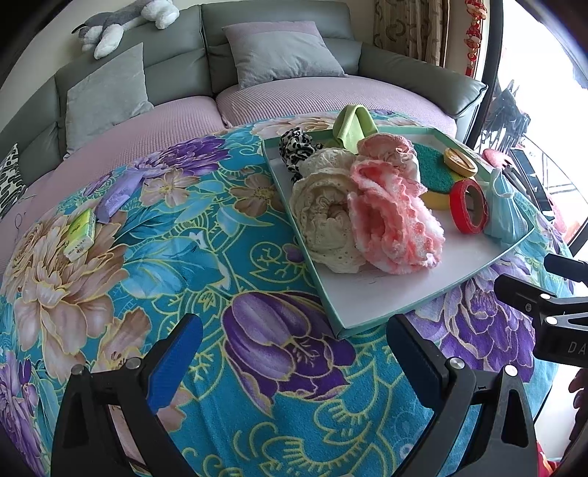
Compute the depth of the point at (139, 125) in camera coordinates. Approximately 443 millimeters
Find the distance between the point at (251, 325) and the camera. Approximately 150 millimeters
Tell me the distance from the viewpoint to the point at (339, 180). Approximately 159 millimeters
What's the camera's distance to the point at (228, 326)? Approximately 150 millimeters
depth of the point at (110, 350) Approximately 129 millimeters
The point at (175, 224) is how far from the camera? Approximately 206 millimeters
